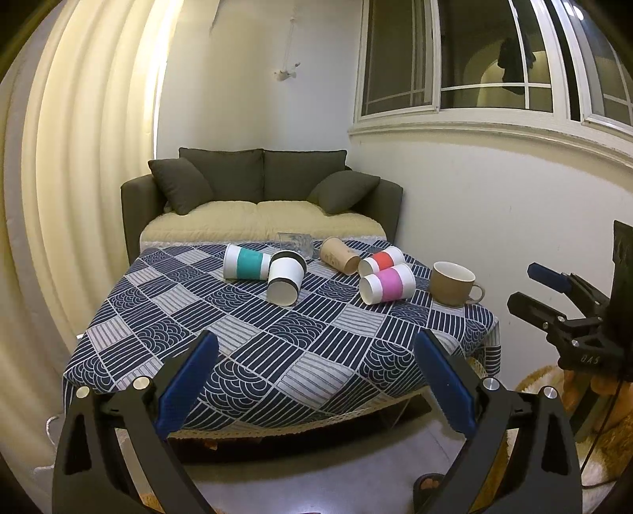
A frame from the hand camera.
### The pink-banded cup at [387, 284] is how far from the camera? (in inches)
17.2 in.

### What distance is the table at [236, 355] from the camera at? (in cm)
30.1 cm.

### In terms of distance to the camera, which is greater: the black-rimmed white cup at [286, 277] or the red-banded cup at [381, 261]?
The red-banded cup.

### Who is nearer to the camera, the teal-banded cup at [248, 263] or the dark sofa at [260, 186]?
The teal-banded cup.

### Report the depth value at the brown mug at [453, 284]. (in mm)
438 mm.

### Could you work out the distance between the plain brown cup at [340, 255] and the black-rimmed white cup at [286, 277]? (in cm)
18.0 cm.

